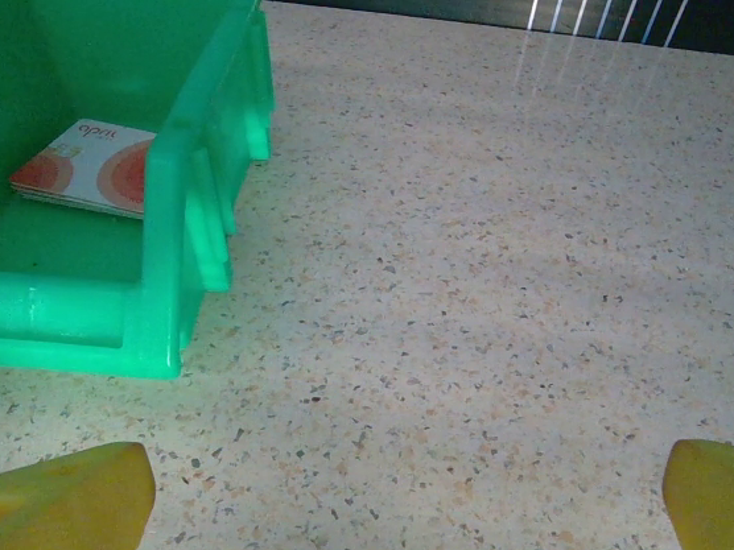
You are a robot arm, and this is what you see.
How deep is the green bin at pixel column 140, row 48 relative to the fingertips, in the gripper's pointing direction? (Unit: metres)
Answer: 0.200 m forward.
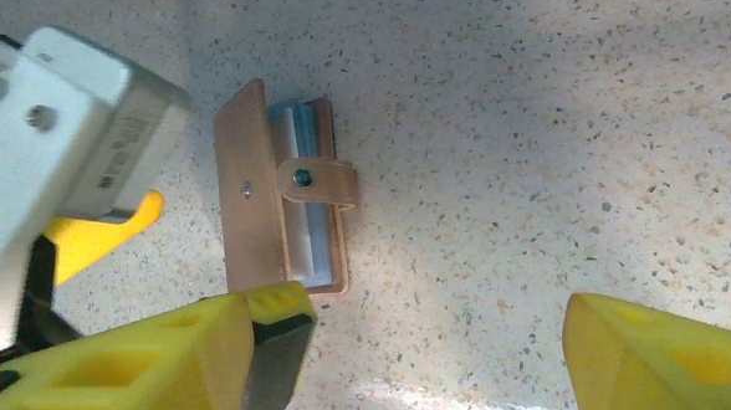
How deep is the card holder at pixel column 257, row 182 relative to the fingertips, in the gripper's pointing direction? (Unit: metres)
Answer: 0.135 m forward.
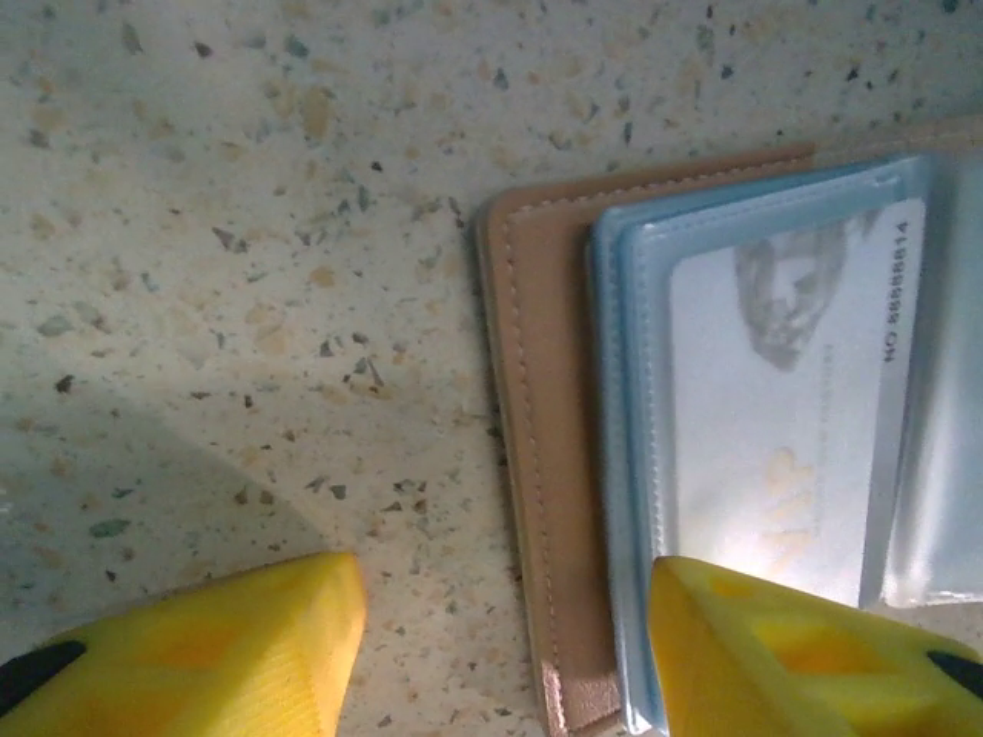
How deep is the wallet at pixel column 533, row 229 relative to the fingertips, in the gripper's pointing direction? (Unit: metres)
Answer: 0.016 m forward.
